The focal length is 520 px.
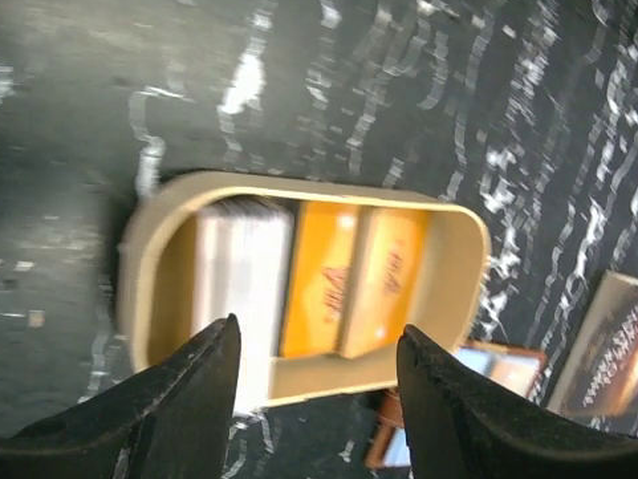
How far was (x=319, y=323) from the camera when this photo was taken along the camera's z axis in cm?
27.3

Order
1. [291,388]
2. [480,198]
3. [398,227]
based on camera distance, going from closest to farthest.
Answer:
[291,388], [398,227], [480,198]

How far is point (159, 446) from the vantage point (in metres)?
0.08

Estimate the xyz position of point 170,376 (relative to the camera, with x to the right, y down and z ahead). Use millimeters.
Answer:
(-28, 26, 97)

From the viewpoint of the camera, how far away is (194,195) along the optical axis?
0.629 ft

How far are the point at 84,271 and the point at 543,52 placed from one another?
0.960ft

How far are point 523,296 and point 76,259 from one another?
316mm

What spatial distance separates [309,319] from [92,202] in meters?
0.12

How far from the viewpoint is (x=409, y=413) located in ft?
0.39

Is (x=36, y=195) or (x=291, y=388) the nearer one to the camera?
(x=36, y=195)

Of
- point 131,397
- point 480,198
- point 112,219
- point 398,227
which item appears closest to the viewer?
point 131,397

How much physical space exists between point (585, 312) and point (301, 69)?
13.83 inches

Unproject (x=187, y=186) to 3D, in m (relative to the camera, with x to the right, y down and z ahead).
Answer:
(-0.052, -0.021, 0.208)

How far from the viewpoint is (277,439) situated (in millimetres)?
308

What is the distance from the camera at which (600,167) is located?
397mm

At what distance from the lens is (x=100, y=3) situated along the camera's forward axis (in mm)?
195

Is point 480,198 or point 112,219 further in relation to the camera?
point 480,198

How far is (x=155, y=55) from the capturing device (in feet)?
0.69

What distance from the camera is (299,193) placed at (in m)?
0.21

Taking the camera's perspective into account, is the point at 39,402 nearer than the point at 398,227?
Yes

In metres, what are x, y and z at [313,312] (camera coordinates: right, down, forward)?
(-0.003, 0.038, 0.269)

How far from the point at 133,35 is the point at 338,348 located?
7.10 inches

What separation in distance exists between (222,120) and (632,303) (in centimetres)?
40.8
